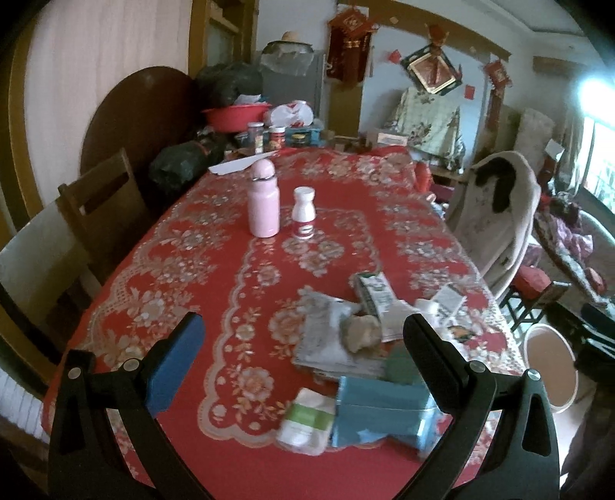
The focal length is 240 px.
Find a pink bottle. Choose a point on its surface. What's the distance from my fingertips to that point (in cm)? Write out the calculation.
Where the fingertips would meet: at (304, 313), depth ≈ 13.1 cm
Pink bottle: at (263, 193), depth ≈ 45.6 cm
Forward = object depth − fingertip depth = 45.6 − 13.1 = 32.5 cm
Right of the fingertips ≈ -8.0 cm
Down from the fingertips ≈ -15.0 cm
Straight-line distance = √(forward² + right² + down²) = √(32.5² + (-8.0)² + (-15.0)²) = 36.7 cm
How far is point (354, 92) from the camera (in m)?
2.24
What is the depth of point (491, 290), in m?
0.81
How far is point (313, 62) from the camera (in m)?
1.51
